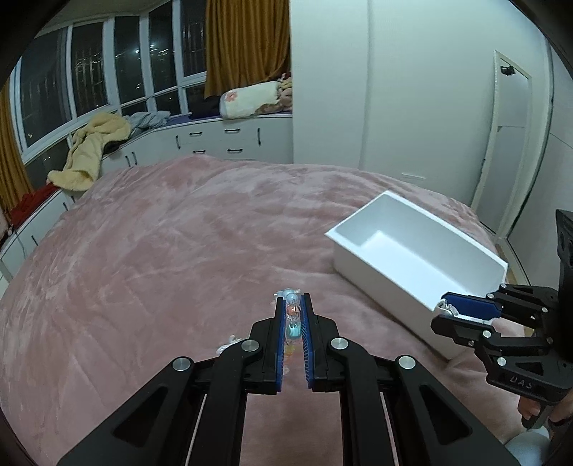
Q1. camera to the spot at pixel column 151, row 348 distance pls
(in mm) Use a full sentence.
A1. From the lens, the spot at pixel column 151, row 348 is about 279 millimeters away.

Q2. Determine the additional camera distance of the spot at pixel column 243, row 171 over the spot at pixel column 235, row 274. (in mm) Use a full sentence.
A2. The spot at pixel column 243, row 171 is more remote from the camera than the spot at pixel column 235, row 274 by 300 millimeters.

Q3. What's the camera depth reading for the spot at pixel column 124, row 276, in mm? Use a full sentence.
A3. By my estimate, the spot at pixel column 124, row 276 is 361 millimeters from the camera.

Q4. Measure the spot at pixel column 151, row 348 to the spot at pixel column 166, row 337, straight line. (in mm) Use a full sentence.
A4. The estimated distance from the spot at pixel column 166, row 337 to the spot at pixel column 151, row 348 is 34 millimeters.

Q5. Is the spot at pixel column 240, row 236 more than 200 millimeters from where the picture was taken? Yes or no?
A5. Yes.

